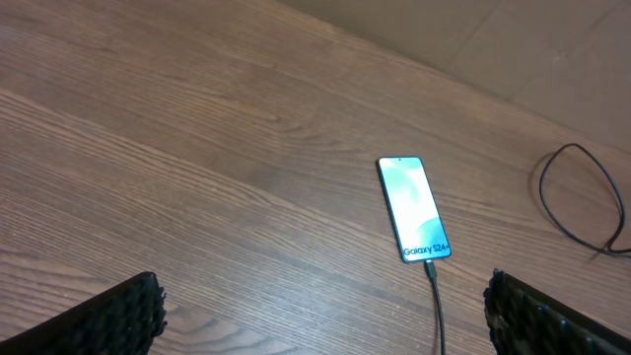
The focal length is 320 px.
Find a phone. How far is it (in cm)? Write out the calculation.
Location: (417, 222)
Opposite edges: (398, 157), (428, 258)
Apparent size = √((428 - 398)² + (258 - 157)²) = 105 px
Real size ≈ 15.3 cm
Distance = focal length · real size / apparent size = 320 · 15.3 / 105 = 46.6 cm
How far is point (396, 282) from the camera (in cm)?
41.1
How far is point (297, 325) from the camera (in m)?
0.360
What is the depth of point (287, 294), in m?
0.373
